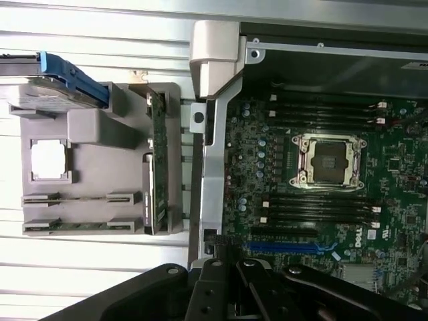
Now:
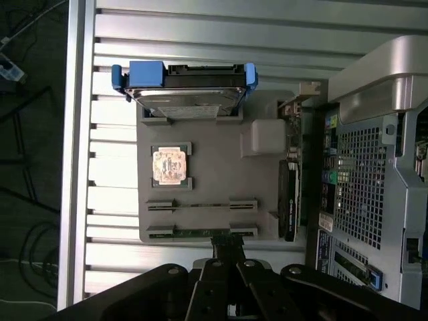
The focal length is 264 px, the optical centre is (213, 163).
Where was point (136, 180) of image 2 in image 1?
[20, 173]
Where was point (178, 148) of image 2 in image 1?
[57, 141]
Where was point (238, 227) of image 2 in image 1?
[115, 221]
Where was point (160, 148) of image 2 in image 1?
[39, 141]
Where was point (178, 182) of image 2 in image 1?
[58, 176]
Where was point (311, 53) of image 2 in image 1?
hidden
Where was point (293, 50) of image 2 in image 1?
[180, 42]
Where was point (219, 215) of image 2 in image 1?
[101, 208]
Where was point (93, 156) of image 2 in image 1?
out of view
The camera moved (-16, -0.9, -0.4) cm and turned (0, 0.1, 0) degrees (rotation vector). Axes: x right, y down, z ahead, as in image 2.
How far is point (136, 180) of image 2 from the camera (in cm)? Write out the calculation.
In image 1: (20, 173)
Lens distortion: small
Without the rotation = (20, 173) rotated by (0, -0.1, 0) degrees = (19, 173)
Disparity in x = 19 - 136 = -117 px
Pixels from centre = 19 - 213 = -194 px
Depth = (focal length * move right - pixels from centre * move ahead) / disparity = (264 * (-16) - (-194) * (-0.4)) / (-117) = (-4224 - 77.6) / (-117) = -4301.6 / (-117) = 36.8 cm
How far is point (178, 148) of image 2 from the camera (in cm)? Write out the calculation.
In image 1: (57, 141)
Lens distortion: small
Without the rotation = (57, 141) rotated by (0, -0.1, 0) degrees = (56, 141)
Disparity in x = 56 - 178 = -122 px
Pixels from centre = 56 - 213 = -157 px
Depth = (focal length * move right - pixels from centre * move ahead) / disparity = (264 * (-16) - (-157) * (-0.4)) / (-122) = (-4224 - 62.8) / (-122) = -4286.8 / (-122) = 35.1 cm
